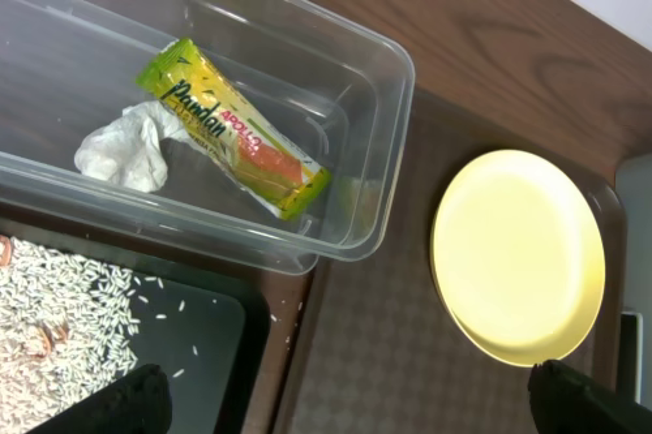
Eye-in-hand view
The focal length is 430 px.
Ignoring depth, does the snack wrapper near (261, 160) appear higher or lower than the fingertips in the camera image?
higher
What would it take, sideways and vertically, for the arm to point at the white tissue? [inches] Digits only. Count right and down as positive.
[-5.3, -0.2]
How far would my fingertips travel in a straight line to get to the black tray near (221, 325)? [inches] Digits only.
8.3
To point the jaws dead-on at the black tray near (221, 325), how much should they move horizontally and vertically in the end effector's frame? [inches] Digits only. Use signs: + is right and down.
[-3.4, 4.3]
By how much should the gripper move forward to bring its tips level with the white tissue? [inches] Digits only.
6.7
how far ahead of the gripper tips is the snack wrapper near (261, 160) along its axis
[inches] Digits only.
8.6
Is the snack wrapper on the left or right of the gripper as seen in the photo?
left
